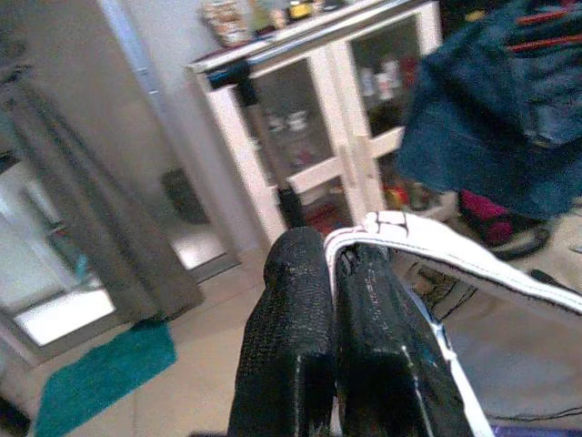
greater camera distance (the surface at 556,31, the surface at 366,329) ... The surface at 556,31
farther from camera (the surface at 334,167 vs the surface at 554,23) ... The surface at 334,167
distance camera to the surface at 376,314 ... 2.5 inches
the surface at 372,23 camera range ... 38.6 inches
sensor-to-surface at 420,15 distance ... 39.7 inches
